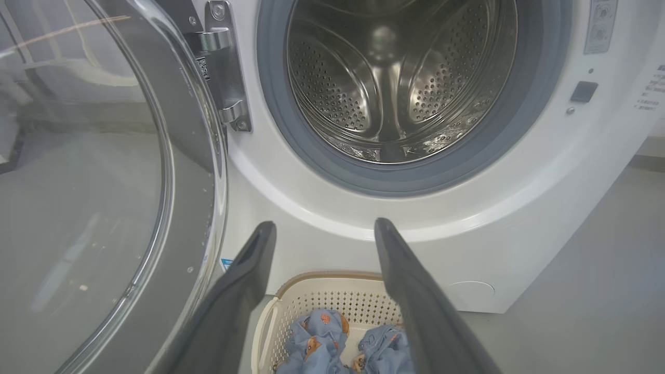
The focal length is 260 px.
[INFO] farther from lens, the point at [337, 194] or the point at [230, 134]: the point at [337, 194]
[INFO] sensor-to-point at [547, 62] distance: 250 millimeters
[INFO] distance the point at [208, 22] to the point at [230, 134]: 125 millimeters
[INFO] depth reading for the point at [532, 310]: 525 millimeters
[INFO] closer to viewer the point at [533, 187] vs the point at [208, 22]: the point at [208, 22]
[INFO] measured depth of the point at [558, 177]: 312 millimeters
